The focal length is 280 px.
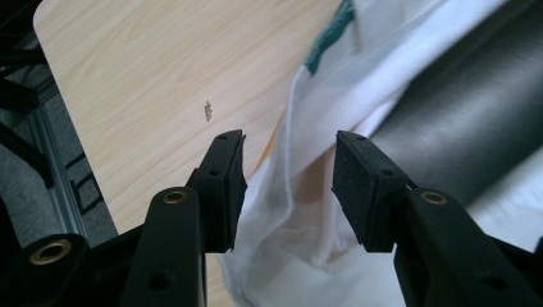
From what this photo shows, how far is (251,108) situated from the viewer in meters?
0.209

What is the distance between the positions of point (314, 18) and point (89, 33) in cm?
21.3

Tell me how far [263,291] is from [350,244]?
0.193 feet

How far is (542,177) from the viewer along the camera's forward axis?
0.141 meters

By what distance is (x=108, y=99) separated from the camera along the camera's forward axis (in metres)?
0.242

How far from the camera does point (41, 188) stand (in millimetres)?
1007

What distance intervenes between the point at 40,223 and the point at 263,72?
1162 millimetres

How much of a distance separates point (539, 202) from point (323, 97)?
4.85 inches

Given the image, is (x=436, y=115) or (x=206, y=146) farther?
(x=206, y=146)

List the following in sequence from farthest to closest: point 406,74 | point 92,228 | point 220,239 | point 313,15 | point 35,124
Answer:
point 35,124
point 92,228
point 313,15
point 406,74
point 220,239

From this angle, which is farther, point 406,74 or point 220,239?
point 406,74

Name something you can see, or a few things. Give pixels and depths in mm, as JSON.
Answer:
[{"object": "white tote bag", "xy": [301, 255], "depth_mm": 157}]

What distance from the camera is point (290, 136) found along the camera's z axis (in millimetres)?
146

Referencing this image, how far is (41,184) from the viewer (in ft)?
3.313

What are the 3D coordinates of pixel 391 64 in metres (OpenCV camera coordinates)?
(0.057, -0.042, 0.131)

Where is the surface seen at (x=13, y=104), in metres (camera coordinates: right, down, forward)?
(-0.959, -0.182, 1.028)

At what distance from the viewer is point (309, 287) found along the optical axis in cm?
14.9

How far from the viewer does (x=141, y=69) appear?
23.9 centimetres
